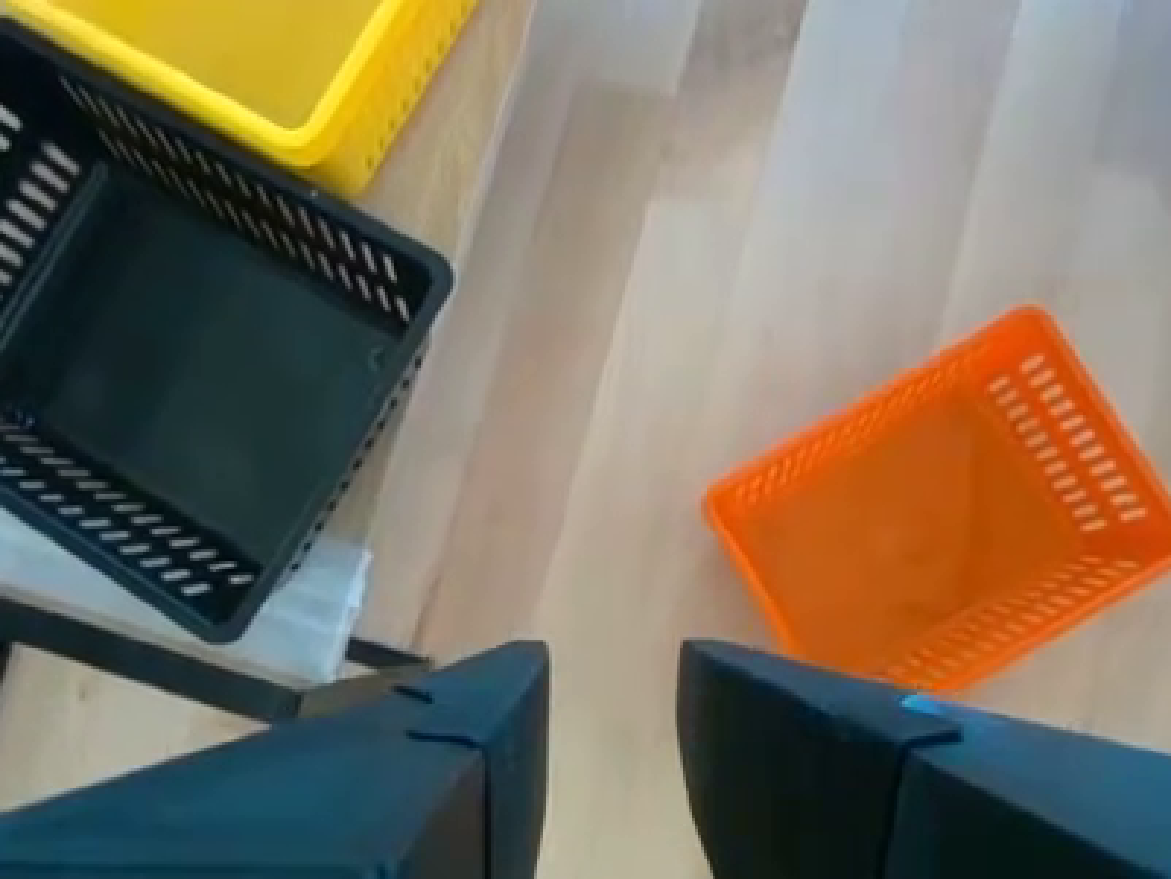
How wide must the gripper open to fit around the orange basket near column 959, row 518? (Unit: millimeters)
I'd put it at 153 millimeters.

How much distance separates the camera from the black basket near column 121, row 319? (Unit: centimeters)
30.7 centimeters or so.

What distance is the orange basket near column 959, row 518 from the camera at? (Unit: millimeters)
Approximately 412 millimeters.

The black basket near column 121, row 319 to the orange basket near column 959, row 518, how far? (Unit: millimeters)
Around 343 millimeters, point to point.

